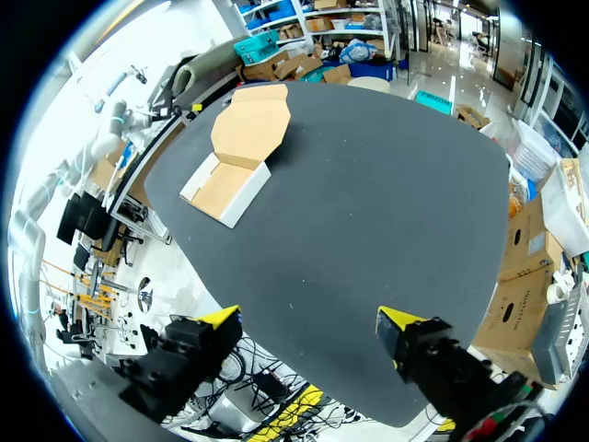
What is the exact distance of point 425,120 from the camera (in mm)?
359

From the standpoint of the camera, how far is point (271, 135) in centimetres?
34.3

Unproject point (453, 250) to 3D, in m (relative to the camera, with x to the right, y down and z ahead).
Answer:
(0.236, 0.023, 0.247)

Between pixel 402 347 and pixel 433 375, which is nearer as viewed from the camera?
pixel 433 375

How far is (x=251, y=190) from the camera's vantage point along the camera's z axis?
0.366m

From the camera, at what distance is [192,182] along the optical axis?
0.421 metres

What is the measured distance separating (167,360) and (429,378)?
9.3 centimetres

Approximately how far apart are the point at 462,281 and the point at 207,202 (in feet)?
1.787

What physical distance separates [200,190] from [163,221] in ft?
0.549

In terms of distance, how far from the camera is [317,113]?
450 millimetres

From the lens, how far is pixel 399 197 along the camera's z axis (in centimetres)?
30.3

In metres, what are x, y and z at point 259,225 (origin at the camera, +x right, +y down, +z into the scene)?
(-0.087, -0.019, 0.352)

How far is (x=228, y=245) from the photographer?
0.355 meters

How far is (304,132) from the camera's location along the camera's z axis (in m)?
0.428

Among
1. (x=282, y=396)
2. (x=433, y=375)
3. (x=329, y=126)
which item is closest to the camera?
(x=433, y=375)

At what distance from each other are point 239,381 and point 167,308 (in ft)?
3.190

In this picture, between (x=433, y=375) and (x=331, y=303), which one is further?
(x=331, y=303)

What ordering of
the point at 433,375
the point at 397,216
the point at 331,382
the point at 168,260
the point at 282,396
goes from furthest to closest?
the point at 168,260
the point at 282,396
the point at 397,216
the point at 331,382
the point at 433,375

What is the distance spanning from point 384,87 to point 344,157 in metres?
1.189

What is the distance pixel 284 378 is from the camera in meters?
0.776

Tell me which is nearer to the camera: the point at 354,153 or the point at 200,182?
the point at 354,153

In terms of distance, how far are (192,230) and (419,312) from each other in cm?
48.2

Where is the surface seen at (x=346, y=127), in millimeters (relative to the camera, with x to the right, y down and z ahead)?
(94, -256, 402)
